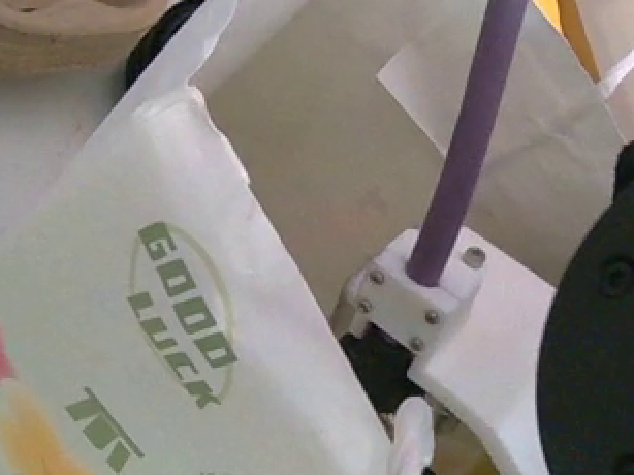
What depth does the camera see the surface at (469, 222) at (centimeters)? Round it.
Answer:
29
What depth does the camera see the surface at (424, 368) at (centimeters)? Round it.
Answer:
17
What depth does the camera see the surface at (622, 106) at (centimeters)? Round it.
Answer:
85
